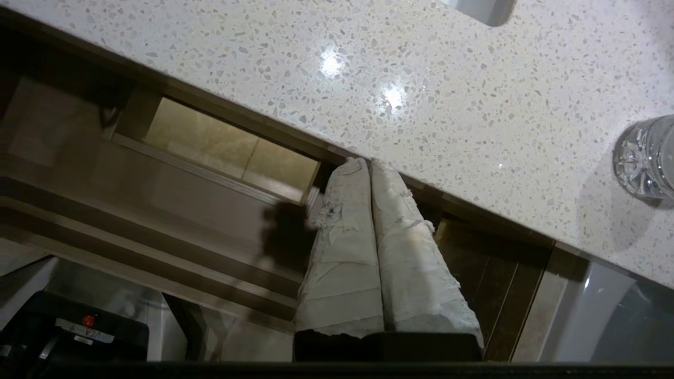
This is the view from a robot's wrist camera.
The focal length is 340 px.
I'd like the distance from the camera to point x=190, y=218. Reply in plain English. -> Point x=190, y=218 is at a depth of 76.6 cm.
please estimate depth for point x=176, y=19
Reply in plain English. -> Point x=176, y=19 is at a depth of 20.5 cm.
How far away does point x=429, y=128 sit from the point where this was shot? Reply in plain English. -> The camera's distance to point x=429, y=128 comes out to 23.2 cm.
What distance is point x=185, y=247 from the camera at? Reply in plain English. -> The photo places point x=185, y=247 at a depth of 73.3 cm.
